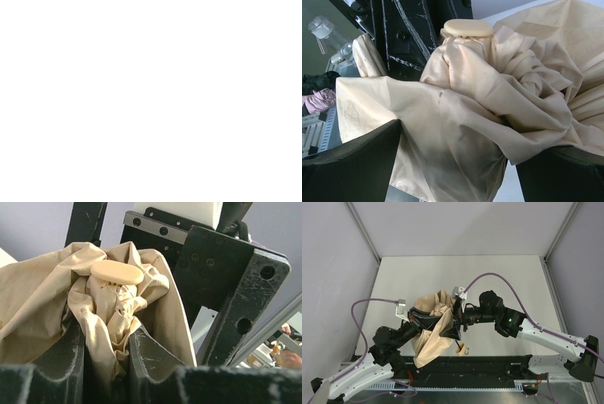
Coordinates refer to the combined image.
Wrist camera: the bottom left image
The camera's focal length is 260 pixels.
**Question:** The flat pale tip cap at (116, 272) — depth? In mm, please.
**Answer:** 128 mm, roughly.

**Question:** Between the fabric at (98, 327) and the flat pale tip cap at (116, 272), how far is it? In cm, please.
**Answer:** It comes to 3.1 cm.

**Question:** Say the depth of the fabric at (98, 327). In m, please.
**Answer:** Around 0.109 m.

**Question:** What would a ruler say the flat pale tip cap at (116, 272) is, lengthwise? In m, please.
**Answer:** I make the flat pale tip cap at (116, 272) about 0.027 m.

